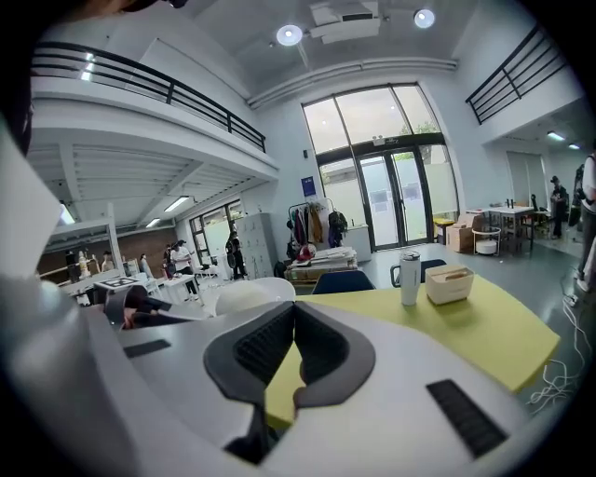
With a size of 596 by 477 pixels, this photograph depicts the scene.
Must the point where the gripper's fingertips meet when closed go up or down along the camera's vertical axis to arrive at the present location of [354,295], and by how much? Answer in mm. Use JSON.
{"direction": "down", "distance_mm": 290}

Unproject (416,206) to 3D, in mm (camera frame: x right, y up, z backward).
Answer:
(2993, 716, -2832)

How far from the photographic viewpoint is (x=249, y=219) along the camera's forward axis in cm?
358.3

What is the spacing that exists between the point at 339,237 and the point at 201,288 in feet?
14.547

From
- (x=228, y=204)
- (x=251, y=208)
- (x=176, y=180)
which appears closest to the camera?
(x=176, y=180)

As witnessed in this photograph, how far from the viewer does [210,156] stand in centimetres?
171.7

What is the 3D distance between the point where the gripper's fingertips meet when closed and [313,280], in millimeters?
2412

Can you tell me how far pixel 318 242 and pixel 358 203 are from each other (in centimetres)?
141.0

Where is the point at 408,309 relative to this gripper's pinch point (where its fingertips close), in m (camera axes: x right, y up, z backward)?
(0.510, -0.280, -0.382)

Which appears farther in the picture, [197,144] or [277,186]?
[277,186]

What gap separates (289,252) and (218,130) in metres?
2.766

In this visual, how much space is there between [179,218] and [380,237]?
752.7cm

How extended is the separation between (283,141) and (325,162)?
1273mm

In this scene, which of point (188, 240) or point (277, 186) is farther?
point (188, 240)

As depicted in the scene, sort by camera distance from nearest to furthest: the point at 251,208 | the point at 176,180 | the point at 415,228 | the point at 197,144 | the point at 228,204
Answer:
the point at 197,144
the point at 176,180
the point at 415,228
the point at 251,208
the point at 228,204

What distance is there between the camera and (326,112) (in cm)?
311.0

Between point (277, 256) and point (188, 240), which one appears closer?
point (277, 256)

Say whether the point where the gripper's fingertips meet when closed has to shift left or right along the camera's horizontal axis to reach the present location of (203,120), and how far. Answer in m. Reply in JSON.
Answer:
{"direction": "left", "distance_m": 1.273}

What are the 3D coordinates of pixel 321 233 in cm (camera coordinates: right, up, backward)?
(54.3, 4.0, -292.9)

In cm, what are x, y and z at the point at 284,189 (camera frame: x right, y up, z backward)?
(-29.9, 120.0, -359.3)

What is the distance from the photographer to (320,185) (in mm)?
3291

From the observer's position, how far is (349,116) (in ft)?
9.672

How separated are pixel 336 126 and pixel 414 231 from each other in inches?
133.52

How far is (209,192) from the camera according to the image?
3.857 meters

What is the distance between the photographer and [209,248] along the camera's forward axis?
5202 millimetres

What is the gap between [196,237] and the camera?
5.259m

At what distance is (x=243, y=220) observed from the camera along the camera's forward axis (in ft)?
11.954
